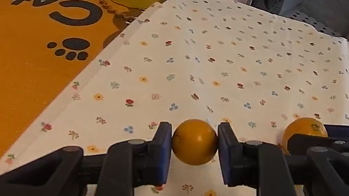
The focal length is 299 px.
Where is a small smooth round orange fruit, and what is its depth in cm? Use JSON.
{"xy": [193, 142], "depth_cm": 13.2}
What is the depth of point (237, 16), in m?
0.45
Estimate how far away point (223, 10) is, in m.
0.45
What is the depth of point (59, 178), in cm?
7.3
